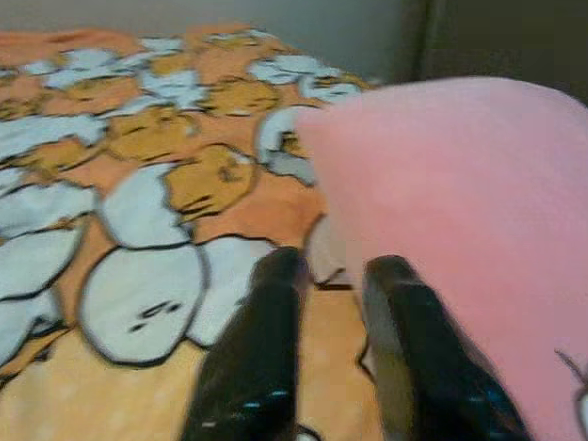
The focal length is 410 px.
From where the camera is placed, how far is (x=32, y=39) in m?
0.882

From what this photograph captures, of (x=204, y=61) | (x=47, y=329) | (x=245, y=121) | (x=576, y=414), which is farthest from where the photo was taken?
(x=204, y=61)

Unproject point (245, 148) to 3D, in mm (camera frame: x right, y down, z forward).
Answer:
(-64, -95, 532)

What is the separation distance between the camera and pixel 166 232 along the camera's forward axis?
0.402 meters

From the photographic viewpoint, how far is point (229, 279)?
350 millimetres

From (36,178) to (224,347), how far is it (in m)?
0.517

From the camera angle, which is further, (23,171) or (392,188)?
(23,171)

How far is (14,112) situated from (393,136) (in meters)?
0.621

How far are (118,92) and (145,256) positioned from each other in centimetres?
43.8

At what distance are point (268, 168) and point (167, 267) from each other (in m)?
0.186

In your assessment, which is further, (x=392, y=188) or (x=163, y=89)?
(x=163, y=89)

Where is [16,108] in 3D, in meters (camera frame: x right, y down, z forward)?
(-0.442, -0.179, 0.638)

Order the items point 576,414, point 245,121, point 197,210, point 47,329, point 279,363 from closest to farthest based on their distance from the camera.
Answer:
point 279,363, point 576,414, point 47,329, point 197,210, point 245,121

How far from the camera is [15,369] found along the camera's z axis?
0.283 m

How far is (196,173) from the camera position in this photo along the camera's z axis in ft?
1.587

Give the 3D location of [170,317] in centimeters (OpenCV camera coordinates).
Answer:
(-9.9, 7.8, 32.0)

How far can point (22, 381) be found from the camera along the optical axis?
0.277 m

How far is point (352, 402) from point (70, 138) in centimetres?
52.0

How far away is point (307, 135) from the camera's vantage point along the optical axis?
0.360 m

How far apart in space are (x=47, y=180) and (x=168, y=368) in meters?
0.322

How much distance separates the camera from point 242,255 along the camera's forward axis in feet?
1.229

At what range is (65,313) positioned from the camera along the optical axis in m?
0.322

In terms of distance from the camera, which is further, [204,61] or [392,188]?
[204,61]
